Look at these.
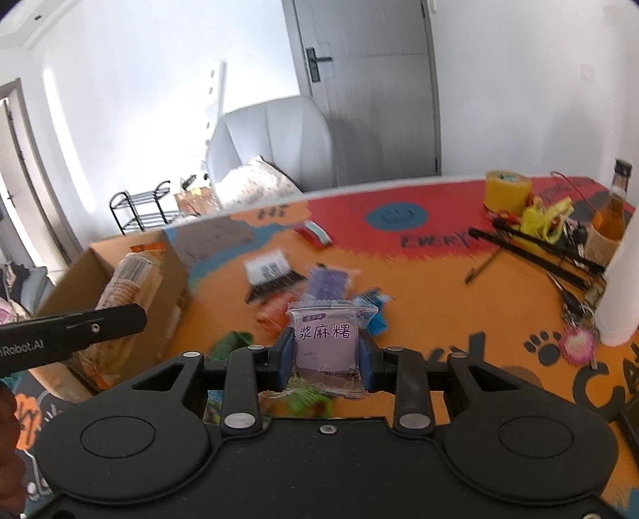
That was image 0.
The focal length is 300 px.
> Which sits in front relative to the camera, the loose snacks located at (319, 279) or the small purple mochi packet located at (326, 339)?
the small purple mochi packet
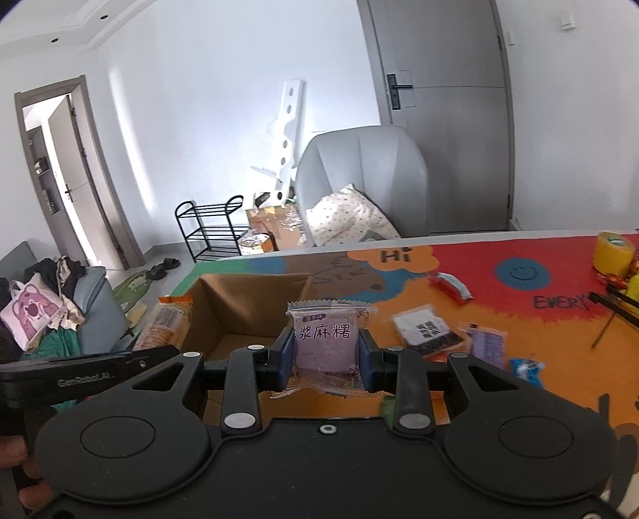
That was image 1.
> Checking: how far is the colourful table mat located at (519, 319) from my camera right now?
0.316 m
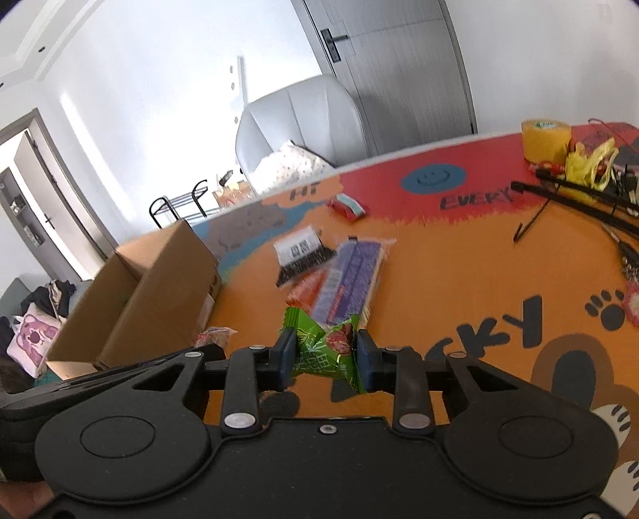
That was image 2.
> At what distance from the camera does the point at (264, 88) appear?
1.626 m
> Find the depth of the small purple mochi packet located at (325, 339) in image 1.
0.131 m
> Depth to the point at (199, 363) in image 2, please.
0.083 m
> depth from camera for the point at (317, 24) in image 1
1.406 m
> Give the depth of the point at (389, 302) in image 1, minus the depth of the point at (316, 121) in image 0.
-0.518 m
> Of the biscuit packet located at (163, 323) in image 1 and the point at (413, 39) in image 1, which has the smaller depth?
the biscuit packet located at (163, 323) in image 1
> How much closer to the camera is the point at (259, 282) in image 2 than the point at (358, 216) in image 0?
0.113 m
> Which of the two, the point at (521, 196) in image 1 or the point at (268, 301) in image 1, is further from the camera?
the point at (521, 196) in image 1
